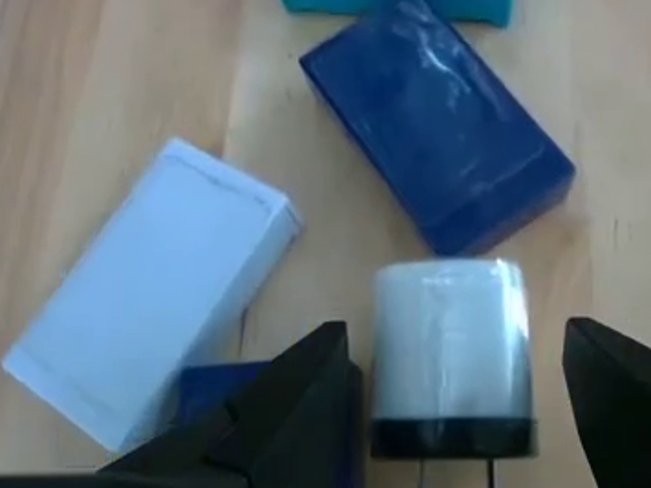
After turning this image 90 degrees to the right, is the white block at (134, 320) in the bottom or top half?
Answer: top
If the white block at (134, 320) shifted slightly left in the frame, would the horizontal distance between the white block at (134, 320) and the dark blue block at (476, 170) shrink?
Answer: no
